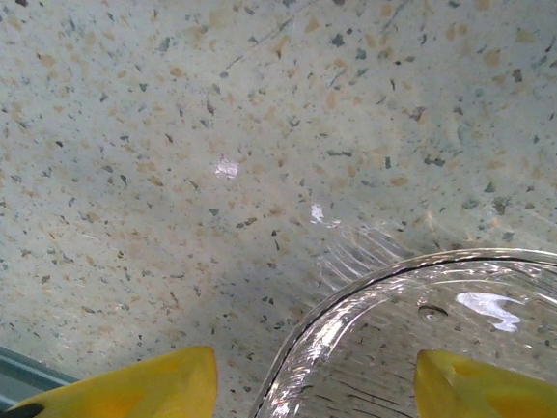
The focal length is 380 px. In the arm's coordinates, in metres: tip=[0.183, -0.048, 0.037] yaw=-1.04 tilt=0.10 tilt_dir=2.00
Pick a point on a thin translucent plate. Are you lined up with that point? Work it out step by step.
Thin translucent plate: at (531, 313)
Going straight down, the gripper lands at: (323, 297)
Error right in the image ≈ 0.062 m
Error up in the image ≈ -0.001 m
Image right, in the arm's axes = (cos(yaw), sin(yaw)) = (cos(-1.04), sin(-1.04)) = (0.506, -0.862)
Image up, in the arm's axes = (-sin(yaw), cos(yaw)) = (0.862, 0.506)
Move = error right × image right + error up × image up = 0.062 × (0.506, -0.862) + (-0.001) × (0.862, 0.506) = (0.031, -0.054) m
Target = tip + move = (0.183, -0.048) + (0.031, -0.054) = (0.214, -0.102) m
Length of the move = √(0.031² + (-0.054)²) = 0.062 m
Lined up (within 0.02 m)? 0.062 ≥ 0.02, so no
